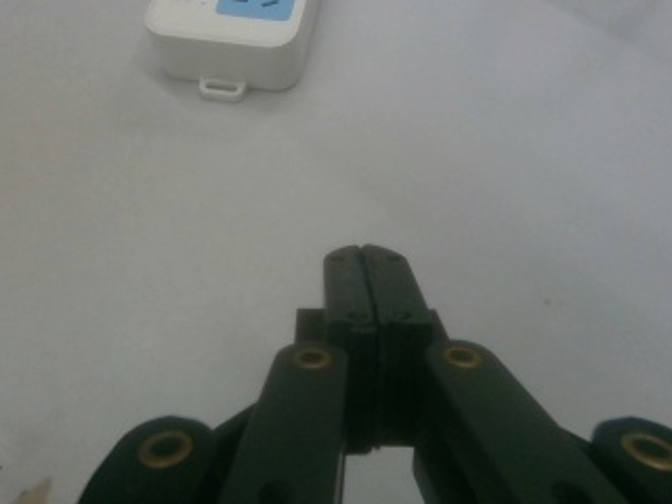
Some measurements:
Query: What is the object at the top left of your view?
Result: A white power strip
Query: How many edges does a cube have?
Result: A cube has twelve edges.
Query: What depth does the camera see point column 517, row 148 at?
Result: approx. 0.213 meters
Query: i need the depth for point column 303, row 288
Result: approx. 0.183 meters
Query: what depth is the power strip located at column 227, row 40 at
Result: approx. 0.196 meters
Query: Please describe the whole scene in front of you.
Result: I'm looking down at a mostly empty, whitish-grey surface. My black gripper reaches in from the bottom with its fingers together, and brass-coloured rings show at its joints. At the top left, a white power strip with a light blue socket panel is partly cut off by the edge of the view.
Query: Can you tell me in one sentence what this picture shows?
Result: My dark gripper is closed above a pale, plain surface, with part of a white power strip lying near the top edge.
